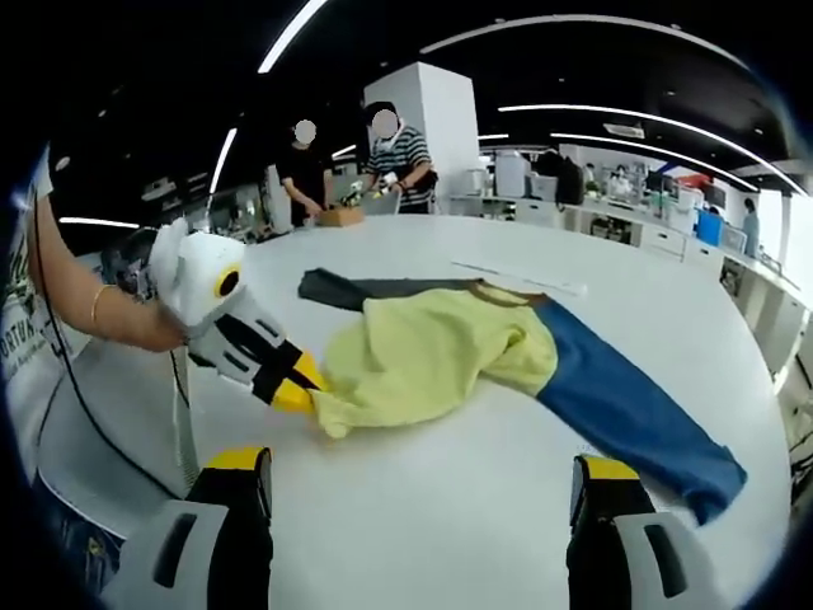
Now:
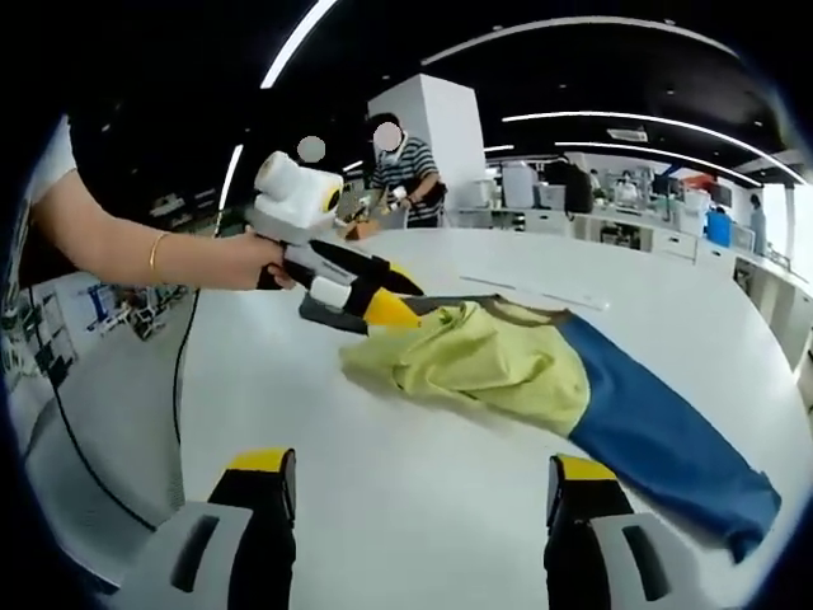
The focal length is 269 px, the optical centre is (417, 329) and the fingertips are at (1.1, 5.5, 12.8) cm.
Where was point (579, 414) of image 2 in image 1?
[547, 379]
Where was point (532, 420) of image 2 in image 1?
[504, 381]
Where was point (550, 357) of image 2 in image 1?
[523, 331]
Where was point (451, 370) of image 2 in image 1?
[437, 343]
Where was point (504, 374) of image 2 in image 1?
[482, 343]
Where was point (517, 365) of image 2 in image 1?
[494, 339]
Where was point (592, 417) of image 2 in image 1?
[559, 381]
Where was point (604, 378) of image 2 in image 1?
[572, 351]
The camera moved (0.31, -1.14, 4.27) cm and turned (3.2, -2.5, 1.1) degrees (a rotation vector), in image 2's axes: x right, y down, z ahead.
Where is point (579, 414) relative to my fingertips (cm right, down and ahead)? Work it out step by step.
Match in image 1: (547, 379)
Lens distortion: too large to triangulate
Depth by eye ≈ 18.4 cm
Right of the camera ≈ 13.3 cm
Down from the camera ≈ 7.0 cm
Offset = (right, down, depth) − fingertips = (13.3, 7.0, 18.4) − (1.1, 5.5, 12.8) = (12.2, 1.5, 5.6) cm
Would the fingertips close on that exact spot? no
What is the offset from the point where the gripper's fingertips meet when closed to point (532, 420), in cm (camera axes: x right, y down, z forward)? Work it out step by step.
Match in image 1: (504, 381)
Lens distortion: too large to triangulate
Depth by eye ≈ 20.3 cm
Right of the camera ≈ 9.7 cm
Down from the camera ≈ 7.6 cm
Offset = (right, down, depth) − fingertips = (9.7, 7.6, 20.3) − (1.1, 5.5, 12.8) = (8.6, 2.1, 7.5) cm
Would the fingertips close on that exact spot? no
